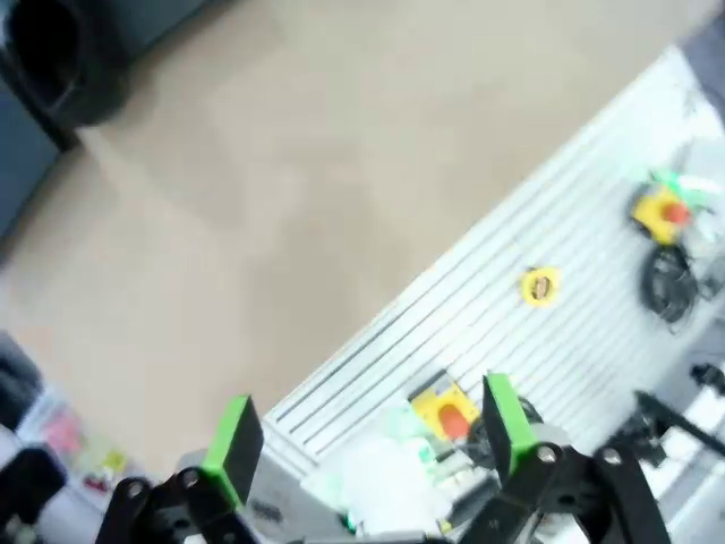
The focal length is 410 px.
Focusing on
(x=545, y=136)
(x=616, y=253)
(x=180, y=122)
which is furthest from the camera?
(x=616, y=253)

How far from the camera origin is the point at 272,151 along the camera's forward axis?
1.303 feet

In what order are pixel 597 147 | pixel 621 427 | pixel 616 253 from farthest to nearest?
pixel 621 427 > pixel 616 253 > pixel 597 147

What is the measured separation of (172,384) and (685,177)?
2.860 feet

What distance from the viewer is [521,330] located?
63.4 centimetres

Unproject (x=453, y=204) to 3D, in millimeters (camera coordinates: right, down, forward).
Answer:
(96, -80, 432)

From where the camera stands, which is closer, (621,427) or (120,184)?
(120,184)

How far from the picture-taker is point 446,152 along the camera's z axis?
41.7cm

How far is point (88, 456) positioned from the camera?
119.7 centimetres

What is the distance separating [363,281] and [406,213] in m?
0.086

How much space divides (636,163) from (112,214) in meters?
0.782

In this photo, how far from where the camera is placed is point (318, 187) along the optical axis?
411 mm

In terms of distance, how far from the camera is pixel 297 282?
432mm

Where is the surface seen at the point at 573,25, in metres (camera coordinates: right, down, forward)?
(0.257, -0.311, 0.390)

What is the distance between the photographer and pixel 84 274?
1.312 ft

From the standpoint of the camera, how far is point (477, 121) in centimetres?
41.2

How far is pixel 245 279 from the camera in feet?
1.393

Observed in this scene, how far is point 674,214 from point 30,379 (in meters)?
2.035

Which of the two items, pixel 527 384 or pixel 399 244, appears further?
pixel 527 384

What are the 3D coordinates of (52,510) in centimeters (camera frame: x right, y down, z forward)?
(-162.1, 120.3, 143.3)

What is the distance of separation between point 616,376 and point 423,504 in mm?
461

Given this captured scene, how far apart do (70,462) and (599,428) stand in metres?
1.745
